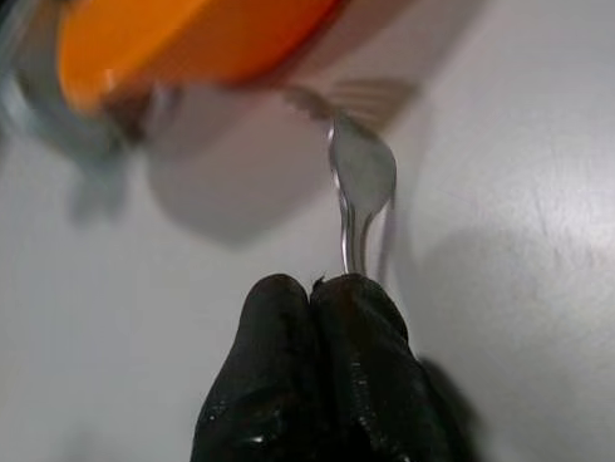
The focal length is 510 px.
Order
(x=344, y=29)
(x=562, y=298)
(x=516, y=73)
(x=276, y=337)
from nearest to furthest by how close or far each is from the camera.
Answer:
(x=276, y=337)
(x=562, y=298)
(x=516, y=73)
(x=344, y=29)

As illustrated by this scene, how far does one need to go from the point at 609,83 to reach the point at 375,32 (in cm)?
7.8

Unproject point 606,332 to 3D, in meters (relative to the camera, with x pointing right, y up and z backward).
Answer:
(0.053, -0.018, -0.093)

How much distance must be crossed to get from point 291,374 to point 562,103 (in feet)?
0.286

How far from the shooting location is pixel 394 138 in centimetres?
14.2

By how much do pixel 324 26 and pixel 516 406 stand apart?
146 mm

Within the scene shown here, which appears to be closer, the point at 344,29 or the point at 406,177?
the point at 406,177

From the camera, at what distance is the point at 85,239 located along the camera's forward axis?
0.253 m

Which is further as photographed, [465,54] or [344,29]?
[344,29]

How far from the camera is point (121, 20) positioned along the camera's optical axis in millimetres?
247

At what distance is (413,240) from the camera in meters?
0.125

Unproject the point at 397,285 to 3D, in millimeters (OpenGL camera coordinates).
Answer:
(21, -13, -123)

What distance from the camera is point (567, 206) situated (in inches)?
4.14

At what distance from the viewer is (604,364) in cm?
9.1

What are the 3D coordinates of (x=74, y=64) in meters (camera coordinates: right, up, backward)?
(-0.108, 0.077, -0.231)

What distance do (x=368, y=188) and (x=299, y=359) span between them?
2.77 inches

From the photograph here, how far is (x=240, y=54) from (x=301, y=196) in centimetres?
6.5

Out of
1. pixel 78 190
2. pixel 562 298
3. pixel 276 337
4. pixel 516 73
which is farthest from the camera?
pixel 78 190

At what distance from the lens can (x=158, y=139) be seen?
0.794 ft

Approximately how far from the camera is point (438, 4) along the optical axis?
15.3cm

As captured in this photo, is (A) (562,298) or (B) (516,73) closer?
(A) (562,298)

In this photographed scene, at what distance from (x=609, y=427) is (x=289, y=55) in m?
0.161

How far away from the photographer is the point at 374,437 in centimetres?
6.1
